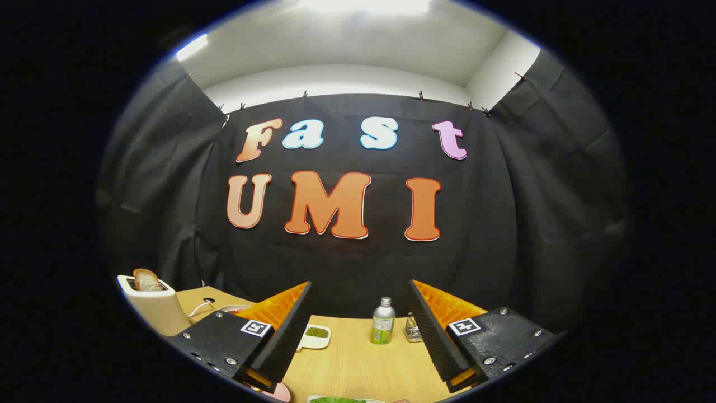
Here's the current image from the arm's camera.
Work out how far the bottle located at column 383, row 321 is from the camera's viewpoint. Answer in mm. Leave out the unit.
355
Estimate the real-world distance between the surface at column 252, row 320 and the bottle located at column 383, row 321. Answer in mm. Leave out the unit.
391
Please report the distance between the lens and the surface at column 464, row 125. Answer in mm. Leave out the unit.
912
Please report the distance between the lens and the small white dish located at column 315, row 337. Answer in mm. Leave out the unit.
371
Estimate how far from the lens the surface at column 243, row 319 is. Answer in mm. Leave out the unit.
61
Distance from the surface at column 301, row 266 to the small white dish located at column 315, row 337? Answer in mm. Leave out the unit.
375
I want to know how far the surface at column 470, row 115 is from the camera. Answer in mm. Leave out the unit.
946
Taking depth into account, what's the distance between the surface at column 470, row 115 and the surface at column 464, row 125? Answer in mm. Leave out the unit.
167
